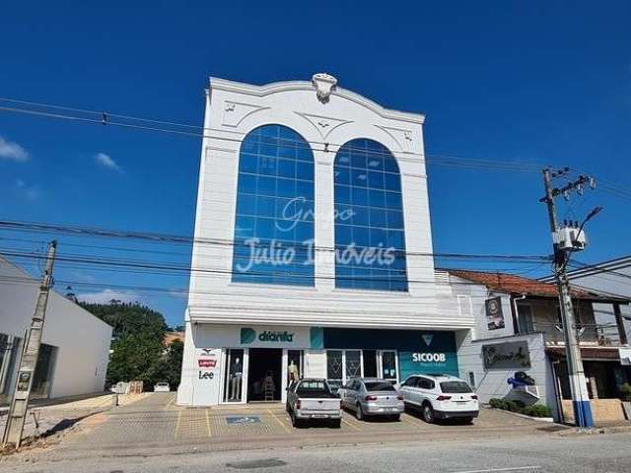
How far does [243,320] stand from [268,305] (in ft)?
6.69

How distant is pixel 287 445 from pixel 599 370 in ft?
64.5

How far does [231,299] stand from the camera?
80.6 feet

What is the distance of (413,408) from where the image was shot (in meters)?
20.4

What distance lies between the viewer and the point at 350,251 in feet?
92.7

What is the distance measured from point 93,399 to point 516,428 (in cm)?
2593

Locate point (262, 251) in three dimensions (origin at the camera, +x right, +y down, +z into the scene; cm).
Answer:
(-307, 89, 2647)

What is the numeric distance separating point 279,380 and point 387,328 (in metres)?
6.76

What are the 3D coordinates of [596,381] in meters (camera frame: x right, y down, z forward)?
(15.29, 7.90, 24.69)

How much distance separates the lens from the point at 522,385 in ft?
72.4

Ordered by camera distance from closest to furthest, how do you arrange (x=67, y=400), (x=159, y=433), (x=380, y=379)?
(x=159, y=433) < (x=380, y=379) < (x=67, y=400)

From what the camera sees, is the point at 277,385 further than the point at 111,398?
No

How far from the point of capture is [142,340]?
203 ft

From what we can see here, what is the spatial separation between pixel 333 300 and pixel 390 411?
904cm

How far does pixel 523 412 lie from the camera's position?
2128 centimetres

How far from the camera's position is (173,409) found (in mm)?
21812

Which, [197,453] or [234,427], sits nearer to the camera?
[197,453]

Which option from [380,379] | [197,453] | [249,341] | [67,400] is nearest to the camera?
[197,453]

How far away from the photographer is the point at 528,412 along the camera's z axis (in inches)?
823

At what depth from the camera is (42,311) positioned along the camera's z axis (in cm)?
1459

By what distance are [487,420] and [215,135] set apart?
69.6 ft

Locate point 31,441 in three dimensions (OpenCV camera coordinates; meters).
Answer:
(-8.64, 6.24, 13.80)

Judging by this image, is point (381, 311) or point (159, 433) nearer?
point (159, 433)
